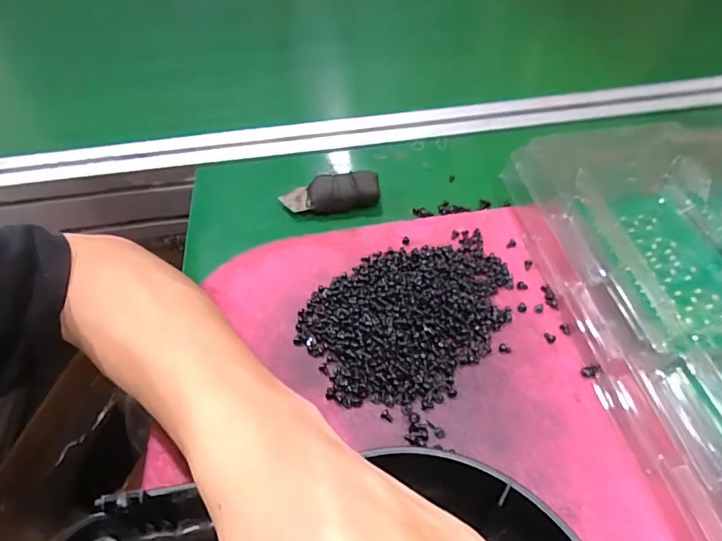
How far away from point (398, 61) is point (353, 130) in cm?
68.5

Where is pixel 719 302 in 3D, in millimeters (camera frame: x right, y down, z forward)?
(187, 16, 264)

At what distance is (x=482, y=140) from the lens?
0.398 m

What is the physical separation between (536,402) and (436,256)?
0.331ft

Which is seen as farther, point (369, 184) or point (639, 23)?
point (639, 23)

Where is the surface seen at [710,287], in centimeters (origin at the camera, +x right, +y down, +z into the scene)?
(18.7, 0.9, 26.9)

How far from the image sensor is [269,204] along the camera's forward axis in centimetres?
36.2

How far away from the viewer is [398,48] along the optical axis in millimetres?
963

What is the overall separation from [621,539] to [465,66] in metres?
1.071

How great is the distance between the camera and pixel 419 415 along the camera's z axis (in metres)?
0.254

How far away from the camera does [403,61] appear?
1.022 m

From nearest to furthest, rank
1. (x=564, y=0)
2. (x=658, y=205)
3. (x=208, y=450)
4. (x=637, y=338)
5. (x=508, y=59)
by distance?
(x=208, y=450) → (x=637, y=338) → (x=658, y=205) → (x=564, y=0) → (x=508, y=59)

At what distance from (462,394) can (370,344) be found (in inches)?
2.16

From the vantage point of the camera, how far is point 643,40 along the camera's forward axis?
3.333ft

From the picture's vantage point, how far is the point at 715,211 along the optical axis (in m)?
0.307

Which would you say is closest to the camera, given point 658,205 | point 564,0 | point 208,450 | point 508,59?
point 208,450

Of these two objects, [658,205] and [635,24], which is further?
[635,24]

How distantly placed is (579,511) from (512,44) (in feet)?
3.597

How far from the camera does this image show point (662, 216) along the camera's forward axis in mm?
302

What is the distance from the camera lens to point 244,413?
0.587 ft

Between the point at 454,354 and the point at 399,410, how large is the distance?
4.5 cm

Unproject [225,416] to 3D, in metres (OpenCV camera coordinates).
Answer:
(-0.050, 0.053, 0.177)
